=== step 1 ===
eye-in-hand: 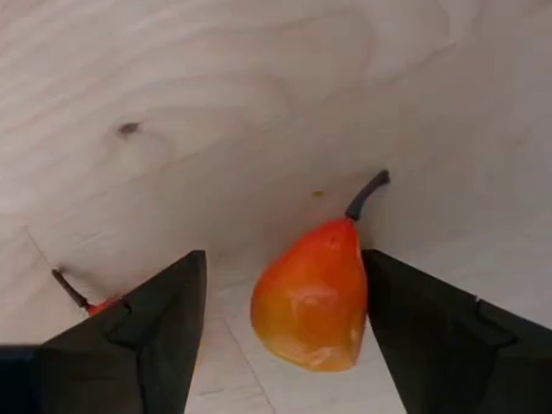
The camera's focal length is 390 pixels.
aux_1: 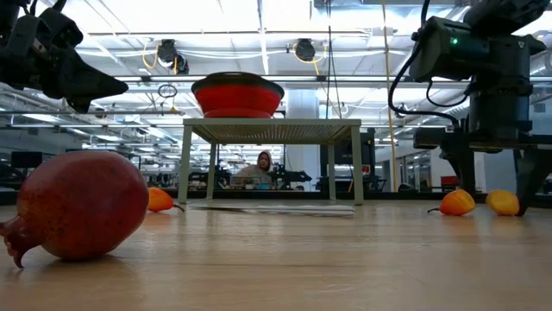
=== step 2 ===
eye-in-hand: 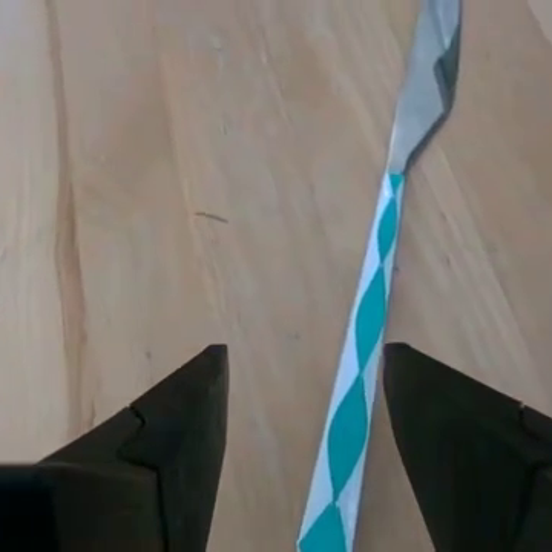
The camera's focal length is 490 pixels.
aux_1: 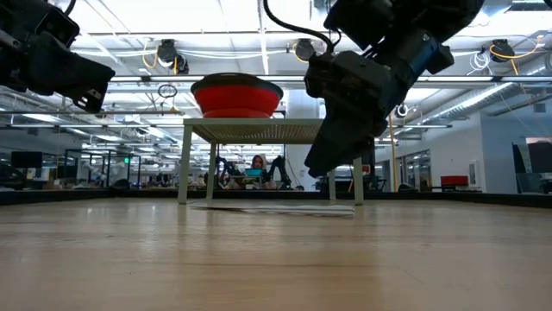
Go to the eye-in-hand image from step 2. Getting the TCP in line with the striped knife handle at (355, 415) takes 0.02 meters right and 0.03 meters down.
